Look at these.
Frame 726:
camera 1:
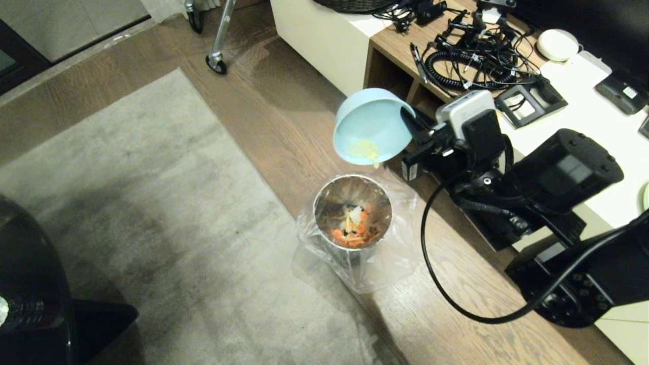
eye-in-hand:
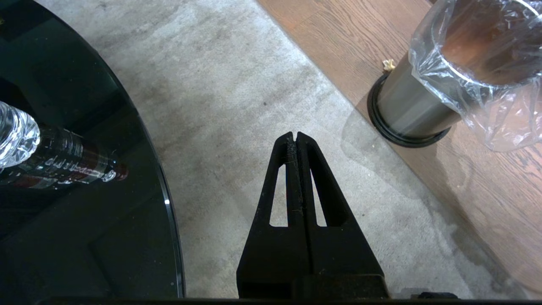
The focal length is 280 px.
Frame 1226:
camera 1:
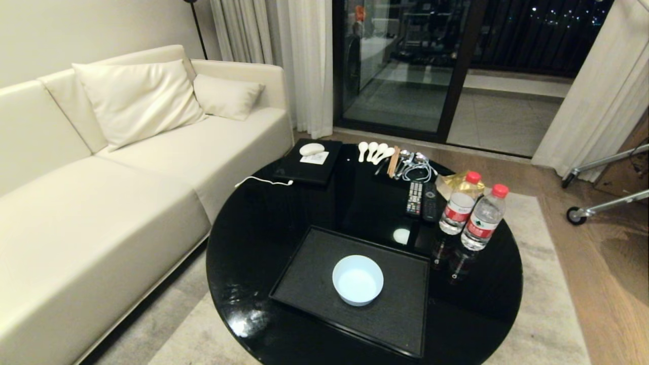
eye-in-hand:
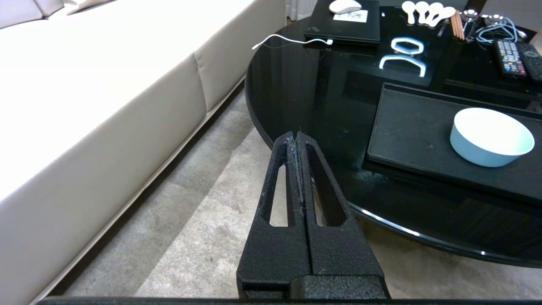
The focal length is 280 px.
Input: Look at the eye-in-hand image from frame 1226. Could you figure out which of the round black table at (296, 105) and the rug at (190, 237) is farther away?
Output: the rug
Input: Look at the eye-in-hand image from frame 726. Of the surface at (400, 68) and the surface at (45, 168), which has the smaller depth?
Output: the surface at (45, 168)
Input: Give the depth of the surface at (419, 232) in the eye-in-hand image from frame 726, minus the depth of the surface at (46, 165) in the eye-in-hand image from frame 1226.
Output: 5.4 inches
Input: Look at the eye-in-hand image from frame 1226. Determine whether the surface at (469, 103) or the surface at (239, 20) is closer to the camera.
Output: the surface at (469, 103)
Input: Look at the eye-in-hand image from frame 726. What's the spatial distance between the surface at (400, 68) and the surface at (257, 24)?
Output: 18.2 inches
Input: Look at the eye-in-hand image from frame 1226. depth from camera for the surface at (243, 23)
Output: 44.4 inches
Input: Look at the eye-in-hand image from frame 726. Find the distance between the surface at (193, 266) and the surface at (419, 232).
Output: 22.6 inches
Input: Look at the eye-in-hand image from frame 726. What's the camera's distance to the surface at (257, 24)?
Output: 33.5 inches
